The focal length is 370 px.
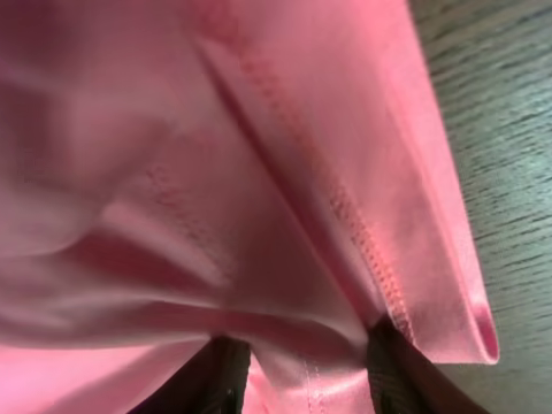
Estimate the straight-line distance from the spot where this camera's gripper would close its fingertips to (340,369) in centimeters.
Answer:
1.2

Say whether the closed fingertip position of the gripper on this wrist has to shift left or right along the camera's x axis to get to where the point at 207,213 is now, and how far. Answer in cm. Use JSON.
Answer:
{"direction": "left", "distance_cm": 2.2}

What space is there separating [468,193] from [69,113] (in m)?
0.070

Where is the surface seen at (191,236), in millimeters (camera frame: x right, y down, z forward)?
(-17, 6, 79)

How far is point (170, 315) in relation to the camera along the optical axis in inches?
3.63

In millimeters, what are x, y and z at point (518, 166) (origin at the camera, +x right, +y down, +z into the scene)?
(40, -7, 58)

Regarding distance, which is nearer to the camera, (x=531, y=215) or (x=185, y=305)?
(x=531, y=215)

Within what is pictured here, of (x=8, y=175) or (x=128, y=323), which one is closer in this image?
(x=8, y=175)

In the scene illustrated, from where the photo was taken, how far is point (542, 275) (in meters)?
0.070

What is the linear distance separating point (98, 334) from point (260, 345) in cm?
4.2

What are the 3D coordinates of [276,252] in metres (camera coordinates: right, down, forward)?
(0.000, 0.009, 0.078)

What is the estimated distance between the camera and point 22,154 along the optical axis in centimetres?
7.1

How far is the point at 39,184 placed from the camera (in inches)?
2.94

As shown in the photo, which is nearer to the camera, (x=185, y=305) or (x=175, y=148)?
(x=175, y=148)

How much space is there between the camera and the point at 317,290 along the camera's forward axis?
0.082m

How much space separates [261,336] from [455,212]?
54 mm

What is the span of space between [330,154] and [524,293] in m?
0.052

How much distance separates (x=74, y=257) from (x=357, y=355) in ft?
0.229

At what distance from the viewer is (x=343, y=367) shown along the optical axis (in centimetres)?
9.5

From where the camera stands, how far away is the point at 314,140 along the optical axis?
64 millimetres

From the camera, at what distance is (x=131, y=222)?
0.258 ft

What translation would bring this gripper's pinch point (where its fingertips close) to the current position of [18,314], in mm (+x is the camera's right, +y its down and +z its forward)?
(-72, -8, 4)

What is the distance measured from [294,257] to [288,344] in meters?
0.027

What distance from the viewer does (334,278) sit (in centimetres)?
8.0
